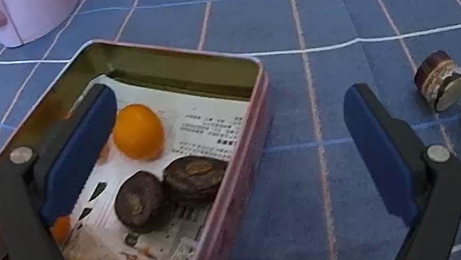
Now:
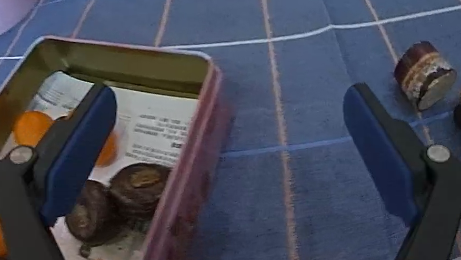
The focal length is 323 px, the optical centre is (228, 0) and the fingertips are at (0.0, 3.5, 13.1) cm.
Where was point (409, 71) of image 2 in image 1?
[428, 77]
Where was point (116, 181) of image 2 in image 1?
[170, 171]
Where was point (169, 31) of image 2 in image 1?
[209, 42]
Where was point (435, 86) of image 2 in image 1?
[450, 89]
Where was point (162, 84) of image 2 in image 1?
[206, 88]
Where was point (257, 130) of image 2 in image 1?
[294, 128]
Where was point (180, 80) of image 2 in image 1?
[224, 84]
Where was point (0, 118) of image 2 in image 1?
[43, 118]
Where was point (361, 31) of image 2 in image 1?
[385, 44]
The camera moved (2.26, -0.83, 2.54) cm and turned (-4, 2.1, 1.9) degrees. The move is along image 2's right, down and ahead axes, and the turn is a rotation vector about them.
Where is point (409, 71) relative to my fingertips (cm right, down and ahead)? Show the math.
Match in image 1: (428, 77)
Lens distortion: too large to triangulate
Depth ≈ 16.8 cm
Right of the camera ≈ 10.9 cm
Down from the camera ≈ 4.3 cm
From the fingertips = (right, down, depth) - fingertips = (10.9, 4.3, 16.8) - (0.0, 3.5, 13.1) = (10.9, 0.8, 3.7) cm
If I closed now, would that point be between the fingertips? no
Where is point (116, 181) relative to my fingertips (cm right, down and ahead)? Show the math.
Match in image 1: (170, 171)
Lens distortion: too large to triangulate
Depth ≈ 14.1 cm
Right of the camera ≈ -5.8 cm
Down from the camera ≈ 9.3 cm
From the fingertips = (right, down, depth) - fingertips = (-5.8, 9.3, 14.1) - (0.0, 3.5, 13.1) = (-5.8, 5.8, 1.0) cm
If I closed now, would that point be between the fingertips? no
